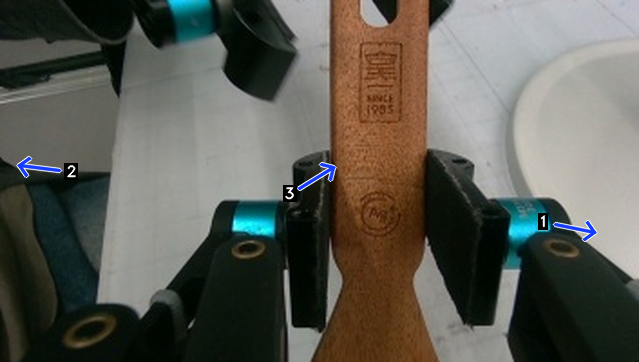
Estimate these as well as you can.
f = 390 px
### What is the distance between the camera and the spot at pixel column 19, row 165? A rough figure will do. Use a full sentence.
The camera is separated from the spot at pixel column 19, row 165 by 113 centimetres.

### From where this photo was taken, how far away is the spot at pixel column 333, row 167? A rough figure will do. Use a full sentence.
The spot at pixel column 333, row 167 appears at a camera distance of 9 centimetres.

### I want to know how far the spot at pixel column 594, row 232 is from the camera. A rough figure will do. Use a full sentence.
From the viewpoint of this photo, the spot at pixel column 594, row 232 is 18 centimetres away.

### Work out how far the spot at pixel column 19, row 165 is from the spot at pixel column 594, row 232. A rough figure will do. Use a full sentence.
The Euclidean distance from the spot at pixel column 19, row 165 to the spot at pixel column 594, row 232 measures 135 centimetres.

